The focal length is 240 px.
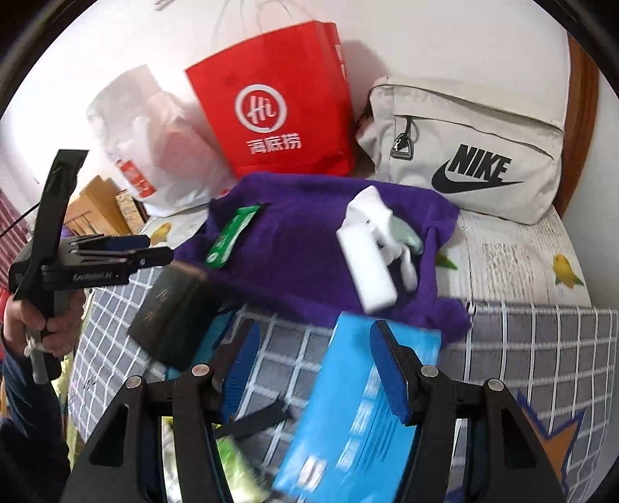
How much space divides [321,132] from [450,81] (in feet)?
0.73

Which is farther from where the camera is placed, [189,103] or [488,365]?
[189,103]

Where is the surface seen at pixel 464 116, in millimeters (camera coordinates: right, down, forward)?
(198, -195, 225)

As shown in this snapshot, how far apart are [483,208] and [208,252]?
423 mm

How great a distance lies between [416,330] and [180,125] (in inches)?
19.80

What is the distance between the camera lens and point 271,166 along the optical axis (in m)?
0.39

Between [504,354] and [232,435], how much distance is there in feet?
0.94

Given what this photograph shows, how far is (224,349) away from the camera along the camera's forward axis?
88 mm

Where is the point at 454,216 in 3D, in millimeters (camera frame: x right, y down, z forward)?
(194, -64, 285)

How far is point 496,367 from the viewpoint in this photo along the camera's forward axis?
16.9 cm

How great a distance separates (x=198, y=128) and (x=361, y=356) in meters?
0.54

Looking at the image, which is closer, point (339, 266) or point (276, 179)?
point (339, 266)

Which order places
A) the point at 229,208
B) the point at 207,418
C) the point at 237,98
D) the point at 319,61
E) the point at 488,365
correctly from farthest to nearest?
1. the point at 229,208
2. the point at 237,98
3. the point at 319,61
4. the point at 488,365
5. the point at 207,418

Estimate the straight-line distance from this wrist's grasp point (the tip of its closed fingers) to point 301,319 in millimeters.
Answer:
125

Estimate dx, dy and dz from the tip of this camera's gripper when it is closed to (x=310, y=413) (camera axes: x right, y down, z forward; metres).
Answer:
(-0.004, 0.074, 0.022)

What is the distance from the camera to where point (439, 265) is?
0.26 meters

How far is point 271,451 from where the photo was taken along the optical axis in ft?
0.57

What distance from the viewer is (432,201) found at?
0.28 metres

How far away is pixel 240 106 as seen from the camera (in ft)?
0.99

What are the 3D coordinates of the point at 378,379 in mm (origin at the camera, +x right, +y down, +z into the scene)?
(46, 83, 151)

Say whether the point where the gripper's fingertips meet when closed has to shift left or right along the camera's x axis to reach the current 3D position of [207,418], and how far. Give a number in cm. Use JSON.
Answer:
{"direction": "left", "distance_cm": 3.5}

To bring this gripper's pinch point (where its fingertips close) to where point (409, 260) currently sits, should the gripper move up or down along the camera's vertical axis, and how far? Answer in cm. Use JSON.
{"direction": "up", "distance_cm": 3.9}

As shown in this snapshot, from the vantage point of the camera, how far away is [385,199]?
1.057 feet

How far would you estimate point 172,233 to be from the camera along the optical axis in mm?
423

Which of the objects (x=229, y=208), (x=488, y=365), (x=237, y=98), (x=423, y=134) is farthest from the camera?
(x=229, y=208)

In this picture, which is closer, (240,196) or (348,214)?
(348,214)

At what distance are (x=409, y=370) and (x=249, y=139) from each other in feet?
1.31
